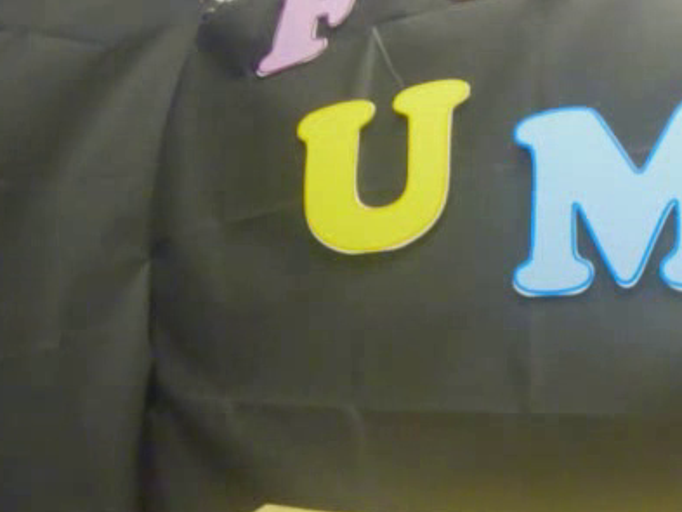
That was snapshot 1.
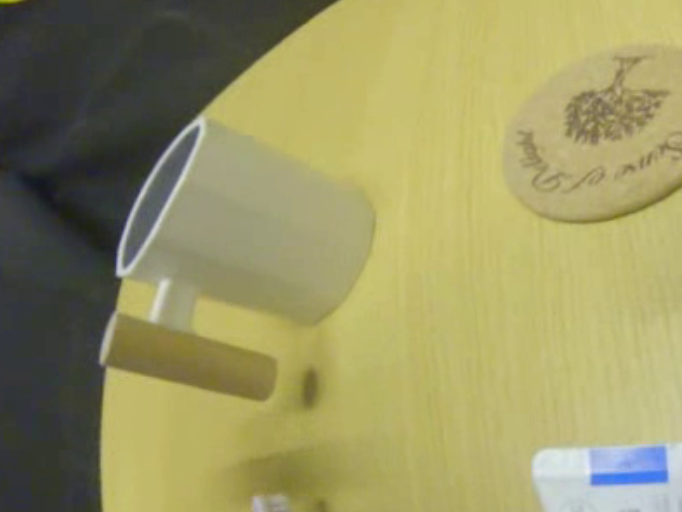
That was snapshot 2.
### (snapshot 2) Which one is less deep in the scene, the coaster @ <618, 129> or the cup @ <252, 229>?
The coaster.

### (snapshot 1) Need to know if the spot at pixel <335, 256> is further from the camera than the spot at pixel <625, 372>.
Yes.

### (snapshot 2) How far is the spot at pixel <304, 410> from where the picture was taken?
27.2cm.

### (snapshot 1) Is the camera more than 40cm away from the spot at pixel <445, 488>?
Yes.

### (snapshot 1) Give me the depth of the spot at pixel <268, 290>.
104.4cm.

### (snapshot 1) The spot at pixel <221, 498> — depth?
109.9cm.

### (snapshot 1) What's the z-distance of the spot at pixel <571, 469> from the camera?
68.0cm.

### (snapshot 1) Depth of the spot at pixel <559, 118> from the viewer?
77.0cm.

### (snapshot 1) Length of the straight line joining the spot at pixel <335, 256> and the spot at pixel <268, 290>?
15.9cm.

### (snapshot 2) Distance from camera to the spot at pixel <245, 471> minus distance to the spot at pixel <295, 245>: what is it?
4.8cm.

